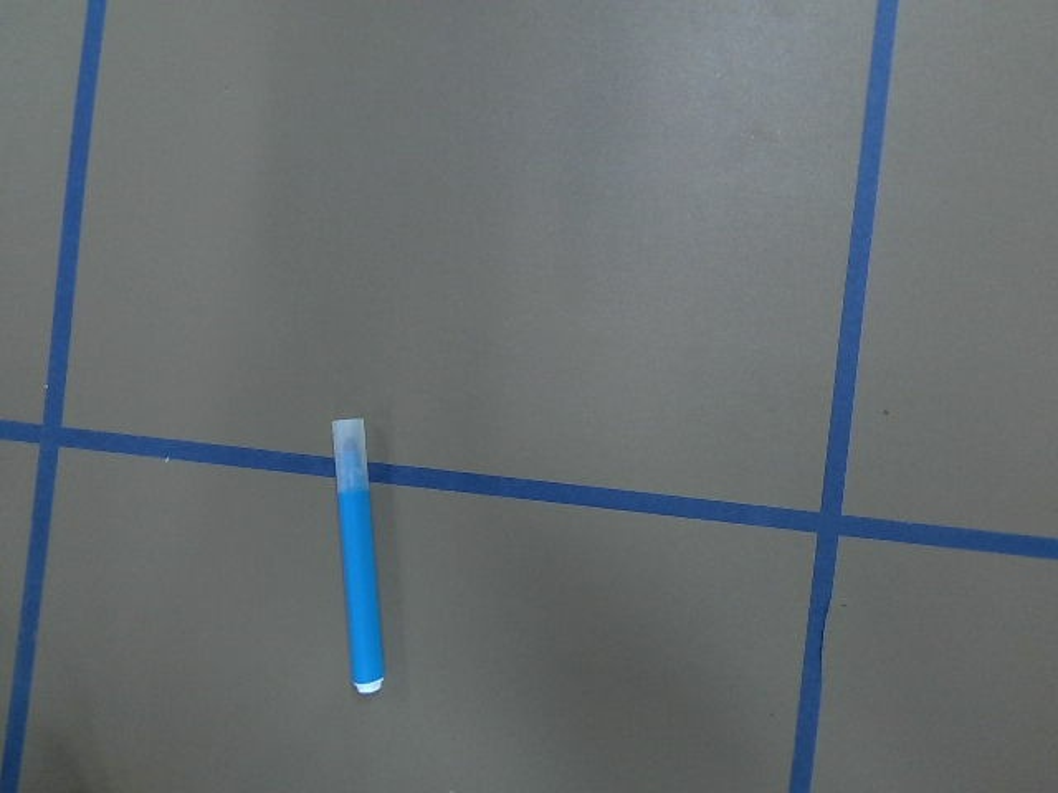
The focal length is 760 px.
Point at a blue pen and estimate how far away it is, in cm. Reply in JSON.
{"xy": [351, 450], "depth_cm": 37.1}
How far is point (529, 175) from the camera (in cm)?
38.1
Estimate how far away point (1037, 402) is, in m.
0.366
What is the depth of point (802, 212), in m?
0.374
